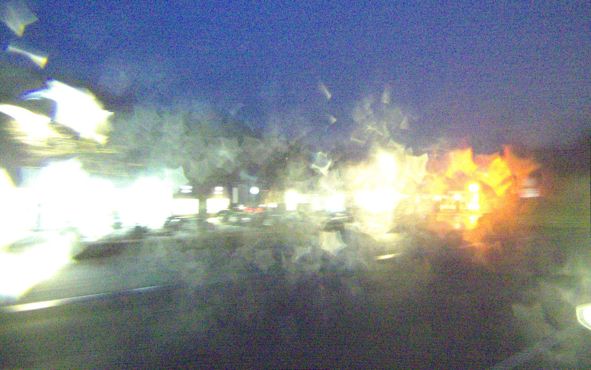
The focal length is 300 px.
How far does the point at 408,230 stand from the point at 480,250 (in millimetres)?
3562

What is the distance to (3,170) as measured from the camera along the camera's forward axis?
1461 inches

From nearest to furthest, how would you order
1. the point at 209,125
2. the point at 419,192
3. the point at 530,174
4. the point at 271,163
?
the point at 530,174 → the point at 209,125 → the point at 271,163 → the point at 419,192

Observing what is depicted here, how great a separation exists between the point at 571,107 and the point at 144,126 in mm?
28041

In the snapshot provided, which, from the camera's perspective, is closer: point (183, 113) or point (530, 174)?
point (530, 174)

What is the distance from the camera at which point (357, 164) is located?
4159cm

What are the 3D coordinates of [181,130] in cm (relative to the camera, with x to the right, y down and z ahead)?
(-1091, -510, 2849)

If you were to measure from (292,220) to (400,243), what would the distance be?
5704mm

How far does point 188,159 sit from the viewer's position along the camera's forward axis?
27.4 meters

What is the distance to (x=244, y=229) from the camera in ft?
33.2

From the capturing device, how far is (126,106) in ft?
75.7

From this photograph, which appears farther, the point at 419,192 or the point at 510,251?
the point at 419,192

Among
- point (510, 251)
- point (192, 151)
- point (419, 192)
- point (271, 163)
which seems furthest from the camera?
point (419, 192)

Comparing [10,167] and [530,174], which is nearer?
[530,174]

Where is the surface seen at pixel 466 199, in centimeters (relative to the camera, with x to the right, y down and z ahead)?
(4326, 298, 7768)

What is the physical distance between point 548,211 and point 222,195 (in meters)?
49.1

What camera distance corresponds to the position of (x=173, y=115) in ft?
92.4

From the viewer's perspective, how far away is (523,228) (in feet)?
36.7

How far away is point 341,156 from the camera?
4346 cm

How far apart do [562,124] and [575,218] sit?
15.1 ft

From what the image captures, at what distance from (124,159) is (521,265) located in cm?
2523

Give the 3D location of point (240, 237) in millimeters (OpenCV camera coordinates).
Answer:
(-1663, 1394, 8763)

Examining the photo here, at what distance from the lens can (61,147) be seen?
920 inches
